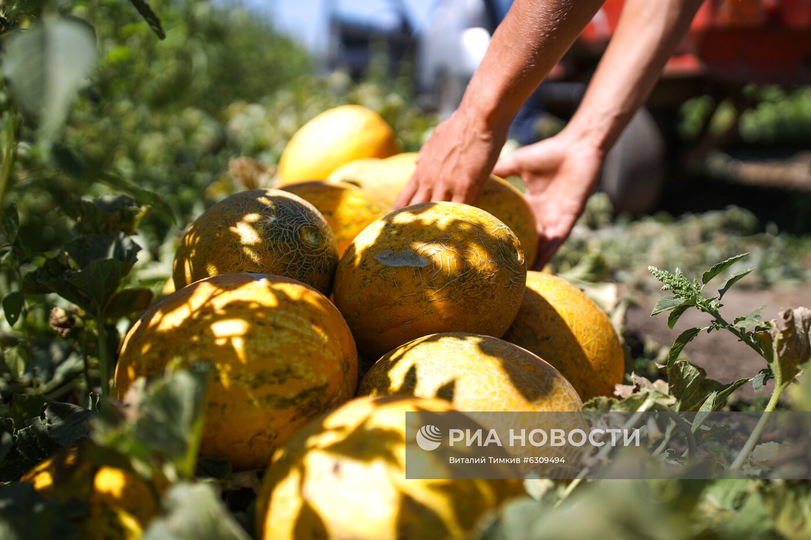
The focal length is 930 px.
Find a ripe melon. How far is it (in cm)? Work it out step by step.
Position in the image: (248, 358)
Endpoints: (128, 334), (355, 381)
Span in the image = sqrt((355 - 128)^2 + (381 - 334)^2) = 232 px
Physical span: about 19.7 cm
Depth = focal length * physical span / span in the image = 930 * 19.7 / 232 = 79.0 cm
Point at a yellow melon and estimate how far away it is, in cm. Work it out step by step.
Position in the image: (368, 482)
Endpoints: (263, 480), (521, 487)
Span in the image = sqrt((521 - 263)^2 + (487 - 480)^2) = 258 px
Physical span: about 18.3 cm
Depth = focal length * physical span / span in the image = 930 * 18.3 / 258 = 66.0 cm
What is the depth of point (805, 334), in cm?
76.3
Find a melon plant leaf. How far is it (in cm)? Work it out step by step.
Position in the image: (160, 420)
Endpoints: (117, 450), (210, 371)
Span in the image = sqrt((210 - 117)^2 + (450 - 371)^2) = 122 px
Physical span: about 8.0 cm
Depth = focal length * physical span / span in the image = 930 * 8.0 / 122 = 61.0 cm
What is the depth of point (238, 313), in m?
0.794
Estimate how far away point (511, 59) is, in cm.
113.0
